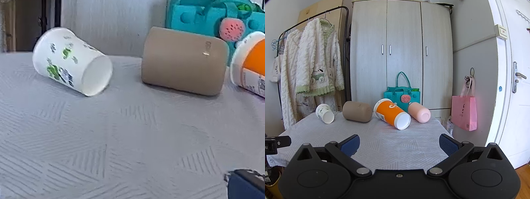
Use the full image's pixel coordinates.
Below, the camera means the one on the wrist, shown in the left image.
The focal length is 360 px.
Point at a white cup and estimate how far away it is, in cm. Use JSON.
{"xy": [72, 67], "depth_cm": 41.5}
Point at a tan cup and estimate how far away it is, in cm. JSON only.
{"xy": [182, 66], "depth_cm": 43.5}
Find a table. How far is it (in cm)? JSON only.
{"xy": [153, 176], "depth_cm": 28.6}
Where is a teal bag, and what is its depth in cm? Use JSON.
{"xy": [215, 18], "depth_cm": 95.6}
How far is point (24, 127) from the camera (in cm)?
34.7
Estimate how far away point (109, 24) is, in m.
1.152
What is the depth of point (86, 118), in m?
0.378
